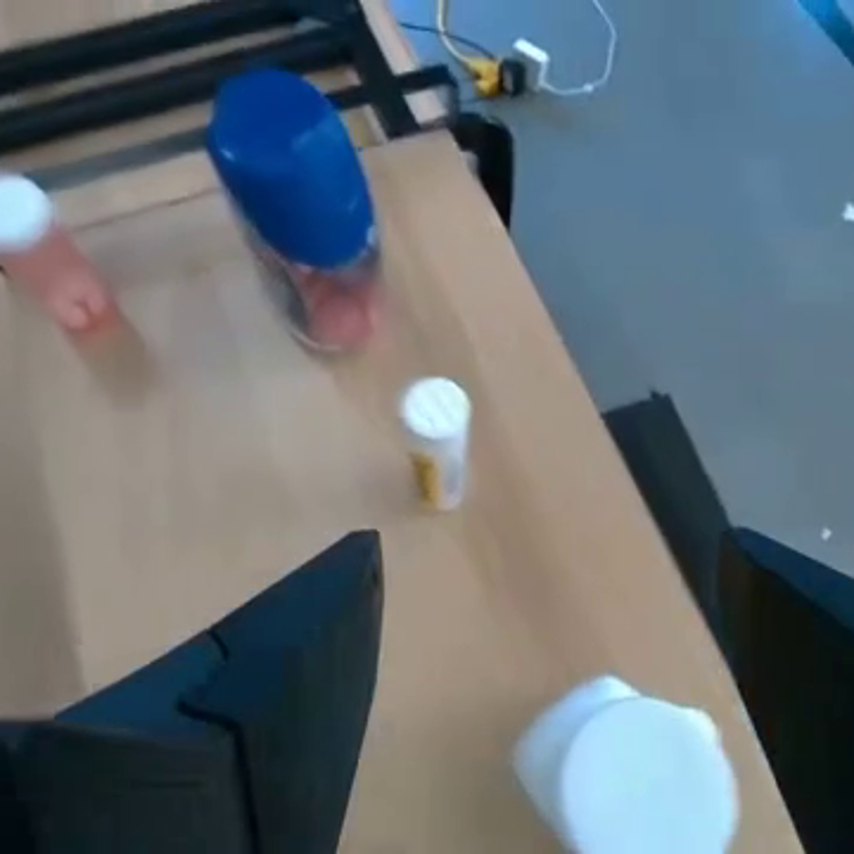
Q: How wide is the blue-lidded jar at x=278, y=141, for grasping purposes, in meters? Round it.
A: 0.04 meters
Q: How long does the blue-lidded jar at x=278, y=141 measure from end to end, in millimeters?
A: 96 millimeters
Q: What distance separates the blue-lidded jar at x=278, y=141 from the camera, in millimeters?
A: 221 millimeters
